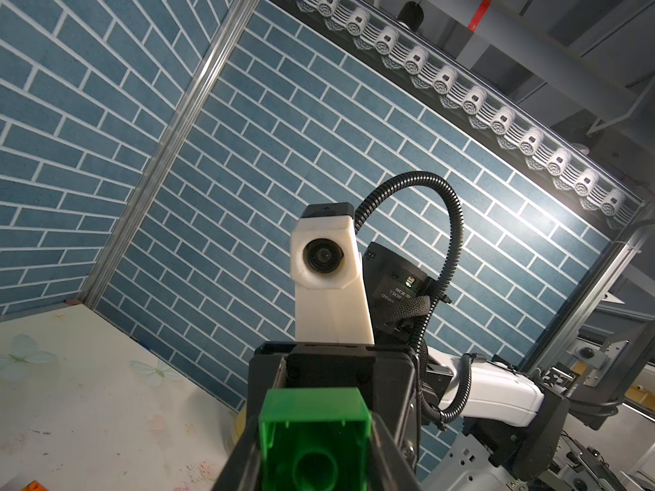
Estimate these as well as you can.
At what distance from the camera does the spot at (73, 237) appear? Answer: 55.3 centimeters
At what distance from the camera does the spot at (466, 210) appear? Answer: 66.5 centimeters
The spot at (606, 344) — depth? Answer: 61.5 centimeters
